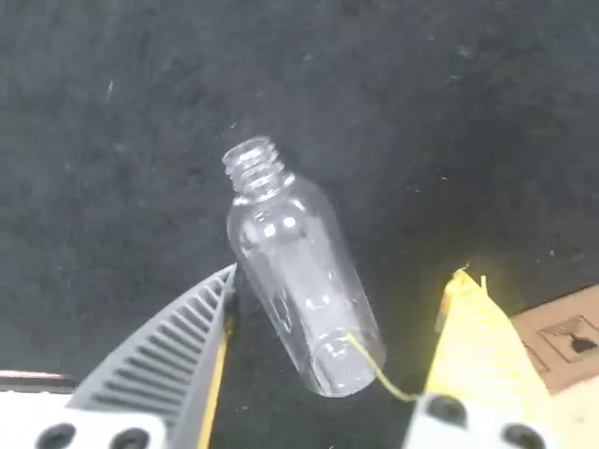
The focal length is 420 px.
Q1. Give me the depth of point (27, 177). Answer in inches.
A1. Its depth is about 6.8in.

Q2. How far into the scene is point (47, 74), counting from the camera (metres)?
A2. That's 0.159m.

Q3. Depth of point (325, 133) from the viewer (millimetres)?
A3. It's roughly 173mm from the lens.

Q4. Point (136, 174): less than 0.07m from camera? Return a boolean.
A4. false

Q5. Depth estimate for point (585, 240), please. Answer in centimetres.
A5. Close to 19.8cm.

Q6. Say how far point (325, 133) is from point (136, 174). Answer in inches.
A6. About 3.1in, straight-line.

